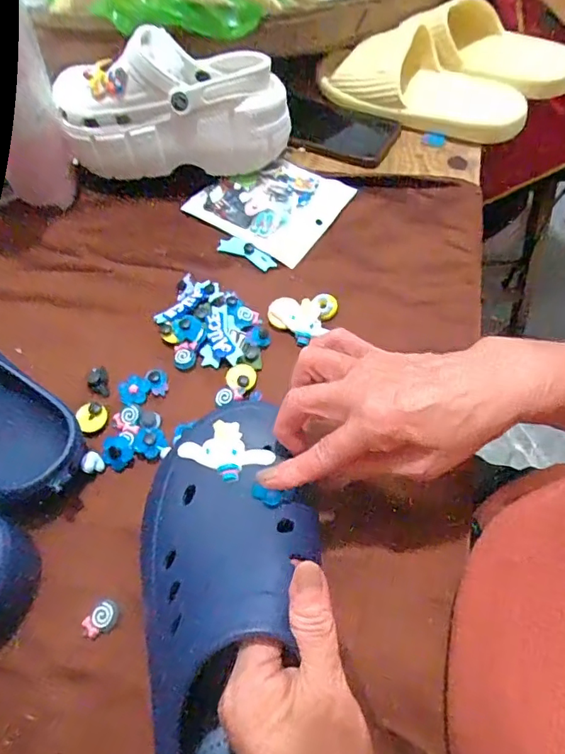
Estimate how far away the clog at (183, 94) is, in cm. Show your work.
Edges: (54, 105), (286, 97)
True size ~ 23.5 cm
Size in pixels = sqrt((286 - 54)**2 + (105 - 97)**2) = 232 px
Focal length ~ 500 px
Depth = focal length * true size / size in pixels = 500 * 23.5 / 232 = 50.6 cm
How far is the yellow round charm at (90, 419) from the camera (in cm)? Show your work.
Edges: (92, 402), (91, 435)
True size ~ 2.7 cm
Size in pixels = sqrt((92 - 91)**2 + (435 - 402)**2) = 33 px
Depth = focal length * true size / size in pixels = 500 * 2.7 / 33 = 40.9 cm
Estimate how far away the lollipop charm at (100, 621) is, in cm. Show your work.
Edges: (115, 603), (86, 637)
True size ~ 3.0 cm
Size in pixels = sqrt((115 - 86)**2 + (637 - 603)**2) = 45 px
Depth = focal length * true size / size in pixels = 500 * 3.0 / 45 = 33.3 cm
